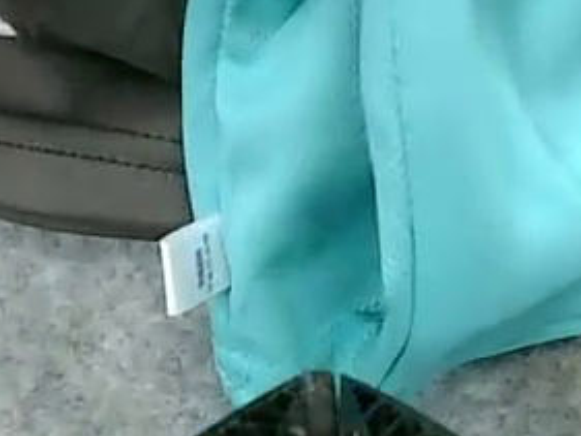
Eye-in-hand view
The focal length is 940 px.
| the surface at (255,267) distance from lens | 18.5 centimetres |
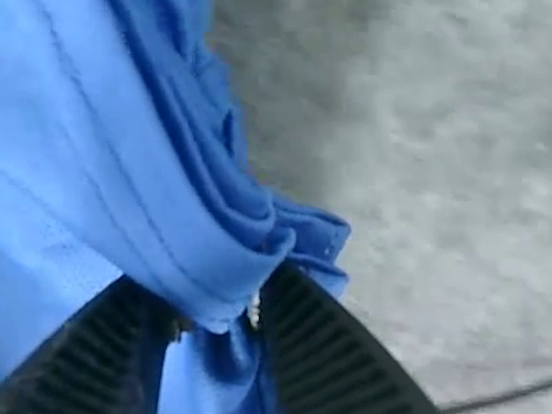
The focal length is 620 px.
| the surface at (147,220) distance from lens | 12.0 centimetres |
